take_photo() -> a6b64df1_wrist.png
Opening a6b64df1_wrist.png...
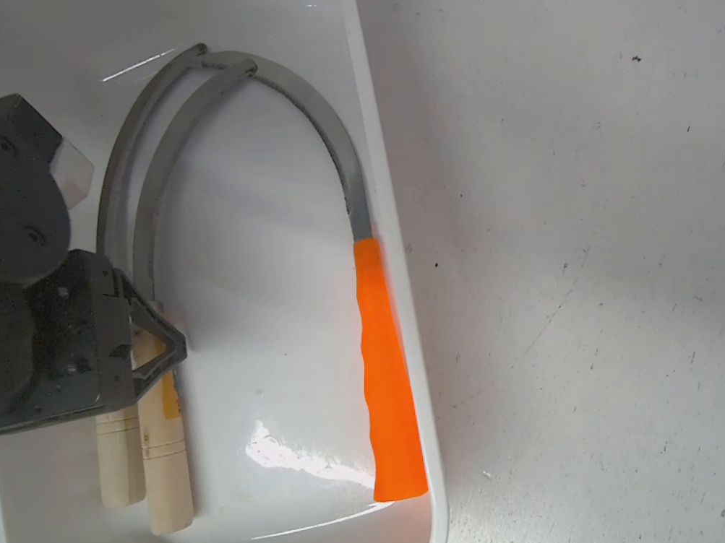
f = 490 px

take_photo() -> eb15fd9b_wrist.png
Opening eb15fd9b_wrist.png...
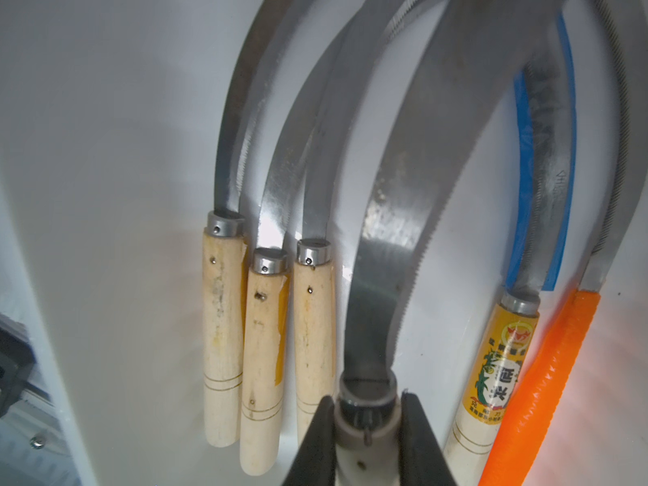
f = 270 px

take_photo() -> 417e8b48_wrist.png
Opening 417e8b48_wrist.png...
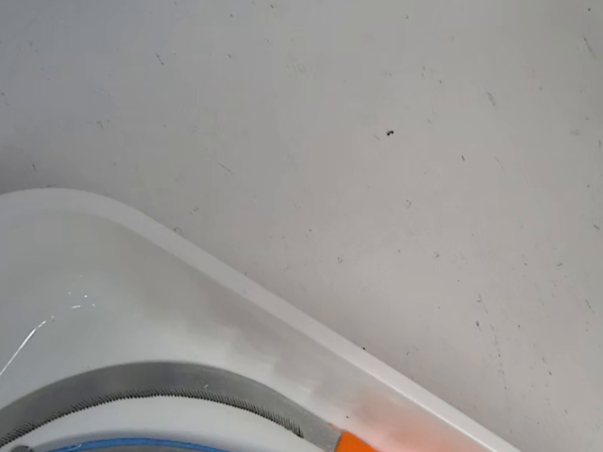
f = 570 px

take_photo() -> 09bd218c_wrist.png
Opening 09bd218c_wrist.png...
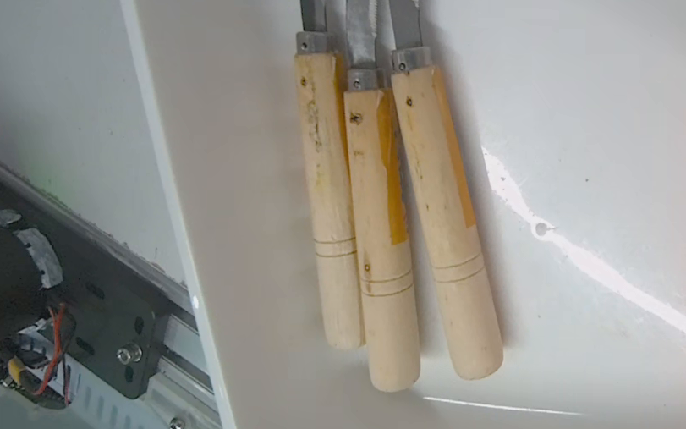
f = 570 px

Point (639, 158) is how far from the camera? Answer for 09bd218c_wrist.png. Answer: 197 mm
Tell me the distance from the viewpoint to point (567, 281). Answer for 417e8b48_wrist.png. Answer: 354 mm
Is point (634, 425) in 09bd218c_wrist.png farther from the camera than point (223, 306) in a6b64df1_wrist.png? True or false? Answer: False
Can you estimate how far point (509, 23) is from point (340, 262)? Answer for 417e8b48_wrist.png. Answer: 203 mm
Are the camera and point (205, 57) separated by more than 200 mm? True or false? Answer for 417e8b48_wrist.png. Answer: True
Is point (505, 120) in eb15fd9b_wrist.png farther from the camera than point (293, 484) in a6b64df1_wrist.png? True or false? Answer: False
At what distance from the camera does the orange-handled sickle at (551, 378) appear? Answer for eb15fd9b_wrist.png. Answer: 129 mm
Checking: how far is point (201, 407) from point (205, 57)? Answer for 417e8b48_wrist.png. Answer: 173 mm
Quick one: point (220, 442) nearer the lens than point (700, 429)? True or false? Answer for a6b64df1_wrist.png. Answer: False
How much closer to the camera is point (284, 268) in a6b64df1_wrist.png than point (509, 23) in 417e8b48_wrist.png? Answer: 89 mm
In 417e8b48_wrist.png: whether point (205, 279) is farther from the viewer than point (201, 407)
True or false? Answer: False
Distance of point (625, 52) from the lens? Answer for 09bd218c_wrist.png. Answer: 188 mm
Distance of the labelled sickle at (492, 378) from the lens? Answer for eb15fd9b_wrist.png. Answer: 134 mm
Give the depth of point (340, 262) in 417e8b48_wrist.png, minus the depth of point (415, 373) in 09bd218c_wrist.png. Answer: 56 mm
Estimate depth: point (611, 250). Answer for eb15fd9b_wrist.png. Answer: 113 mm
